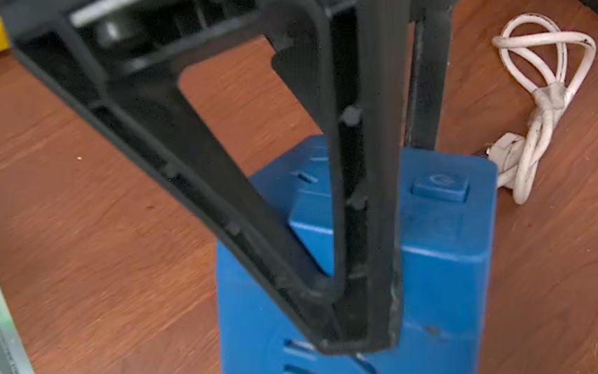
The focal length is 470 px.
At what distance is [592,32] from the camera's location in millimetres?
390

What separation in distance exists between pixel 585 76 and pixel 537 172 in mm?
104

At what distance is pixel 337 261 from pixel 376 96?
42 mm

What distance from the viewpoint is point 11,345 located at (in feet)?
1.18

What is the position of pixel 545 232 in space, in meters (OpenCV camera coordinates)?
(0.170, 0.029, 0.306)

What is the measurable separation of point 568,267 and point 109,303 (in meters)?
0.32

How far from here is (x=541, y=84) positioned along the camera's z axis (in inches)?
14.15

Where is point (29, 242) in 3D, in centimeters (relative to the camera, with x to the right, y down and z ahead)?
(-20.4, 3.8, 39.7)

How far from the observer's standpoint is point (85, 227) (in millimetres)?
396

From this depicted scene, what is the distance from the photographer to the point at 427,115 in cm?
16.0

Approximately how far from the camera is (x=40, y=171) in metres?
0.42

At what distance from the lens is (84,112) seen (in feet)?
0.30

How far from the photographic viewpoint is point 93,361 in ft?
1.16

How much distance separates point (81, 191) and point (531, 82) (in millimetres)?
375

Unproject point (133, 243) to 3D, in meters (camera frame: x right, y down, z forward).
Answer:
(-0.122, 0.038, 0.381)

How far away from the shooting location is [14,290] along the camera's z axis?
0.38 meters
